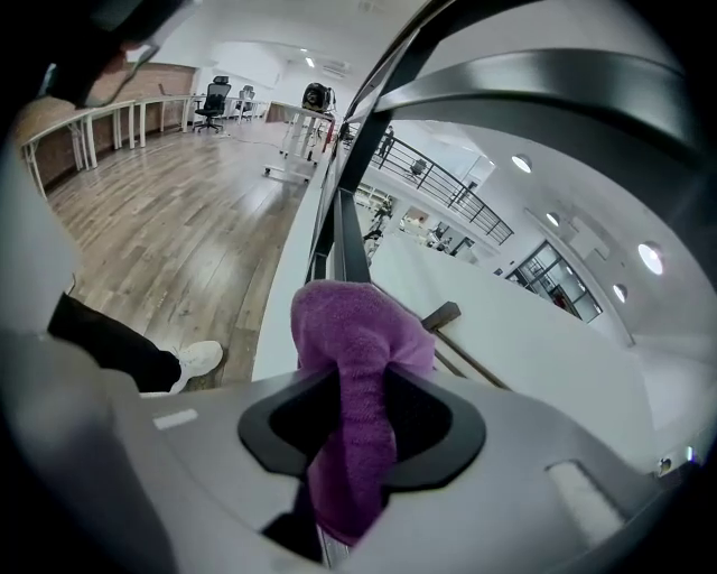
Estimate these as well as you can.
Prompt: What's the range from the camera to point x=484, y=235 (feet)? Tell me briefly.
Response: The camera sees point x=484, y=235 at a depth of 18.3 ft.

Prompt: does point x=476, y=224 sit further than 9 ft away from the lens
Answer yes or no.
Response: Yes.

Prompt: Estimate the camera's range to point x=505, y=203. I need it in feet. Tell me briefly.
Response: The range from the camera to point x=505, y=203 is 15.3 ft.

Prompt: What distance separates point x=476, y=224 from point x=484, y=235 (feet)? Tell me briefly.
Response: Straight-line distance, point x=476, y=224 to point x=484, y=235: 2.2 ft.

Prompt: Point x=356, y=174 — depth (feet)? Tell me briefly.
Response: The camera sees point x=356, y=174 at a depth of 0.9 ft.

Prompt: Say how far point x=243, y=219 is from point x=505, y=203. I need it in feet. Tell me briefly.
Response: Point x=505, y=203 lies at a distance from point x=243, y=219 of about 24.4 ft.

